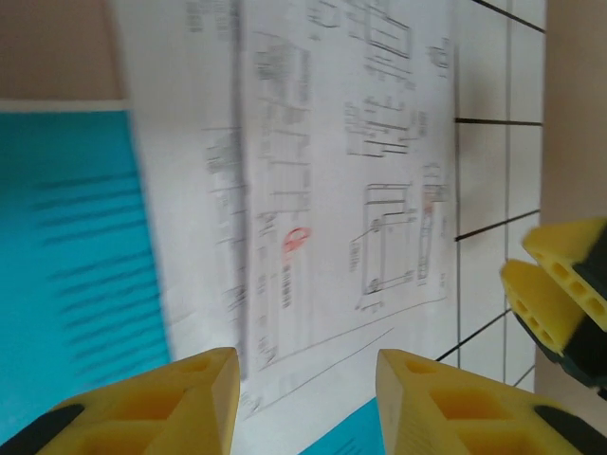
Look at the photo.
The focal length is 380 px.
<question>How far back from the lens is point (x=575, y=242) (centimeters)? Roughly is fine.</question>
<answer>20cm</answer>
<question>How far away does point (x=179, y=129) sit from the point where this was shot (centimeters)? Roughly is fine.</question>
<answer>16cm</answer>
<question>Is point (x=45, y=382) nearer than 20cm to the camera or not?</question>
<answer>Yes</answer>
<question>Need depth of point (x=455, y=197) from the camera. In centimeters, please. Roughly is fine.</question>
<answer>32cm</answer>
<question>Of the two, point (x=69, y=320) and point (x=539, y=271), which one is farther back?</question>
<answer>Point (x=539, y=271)</answer>
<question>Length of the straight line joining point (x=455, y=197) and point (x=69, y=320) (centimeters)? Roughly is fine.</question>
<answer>29cm</answer>
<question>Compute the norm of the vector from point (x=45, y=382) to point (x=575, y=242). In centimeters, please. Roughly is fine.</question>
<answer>25cm</answer>
